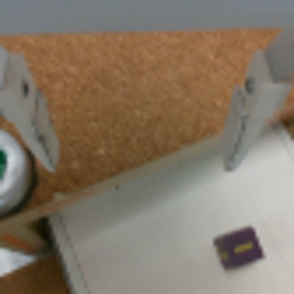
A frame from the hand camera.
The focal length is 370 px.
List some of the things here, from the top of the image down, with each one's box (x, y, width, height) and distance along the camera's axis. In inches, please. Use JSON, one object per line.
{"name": "white cardboard box", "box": [49, 126, 245, 168], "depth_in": 16.0}
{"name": "silver can", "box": [0, 130, 32, 87], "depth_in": 10.5}
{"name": "purple box", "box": [214, 228, 48, 42], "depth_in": 14.7}

